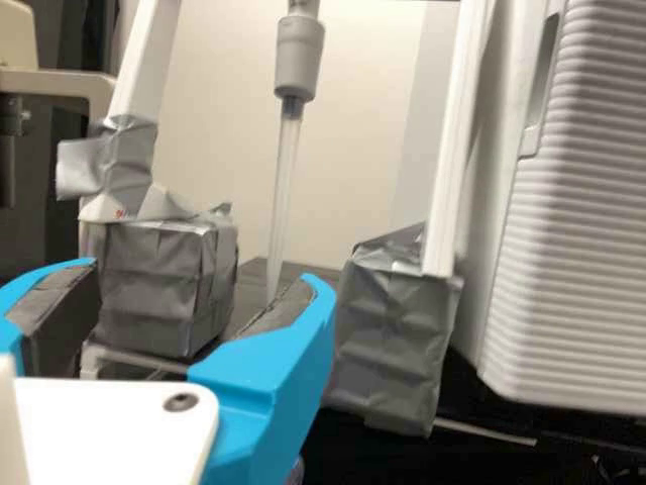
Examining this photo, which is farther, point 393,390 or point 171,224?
point 171,224

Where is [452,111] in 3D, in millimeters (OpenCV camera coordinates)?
(89, -91, 304)

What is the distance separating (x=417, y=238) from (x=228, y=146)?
0.78 metres

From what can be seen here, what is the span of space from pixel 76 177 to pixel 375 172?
2.451ft

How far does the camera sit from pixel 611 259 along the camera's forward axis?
28.2cm

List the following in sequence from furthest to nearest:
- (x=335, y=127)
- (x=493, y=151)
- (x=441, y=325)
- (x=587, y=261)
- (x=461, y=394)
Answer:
1. (x=335, y=127)
2. (x=461, y=394)
3. (x=493, y=151)
4. (x=441, y=325)
5. (x=587, y=261)

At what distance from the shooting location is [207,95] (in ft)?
3.50

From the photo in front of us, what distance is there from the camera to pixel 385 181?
1020 millimetres

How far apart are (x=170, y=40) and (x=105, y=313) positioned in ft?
0.80

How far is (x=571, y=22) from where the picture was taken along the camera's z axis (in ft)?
0.90

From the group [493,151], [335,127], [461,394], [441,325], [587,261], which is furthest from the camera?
[335,127]

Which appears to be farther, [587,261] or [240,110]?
[240,110]

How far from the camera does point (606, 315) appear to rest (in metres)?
0.29

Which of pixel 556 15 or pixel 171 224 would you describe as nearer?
pixel 556 15

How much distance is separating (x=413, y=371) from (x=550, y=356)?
9.1 centimetres

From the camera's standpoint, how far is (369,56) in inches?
38.78

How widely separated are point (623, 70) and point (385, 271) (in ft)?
0.63

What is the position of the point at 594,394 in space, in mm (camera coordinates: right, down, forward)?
(178, 99, 293)

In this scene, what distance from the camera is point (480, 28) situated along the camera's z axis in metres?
0.30

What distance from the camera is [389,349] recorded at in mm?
324

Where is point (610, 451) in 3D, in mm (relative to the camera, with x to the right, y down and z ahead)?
(221, 160, 342)

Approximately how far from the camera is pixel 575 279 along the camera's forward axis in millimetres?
285

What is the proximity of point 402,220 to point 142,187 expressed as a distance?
0.985 ft
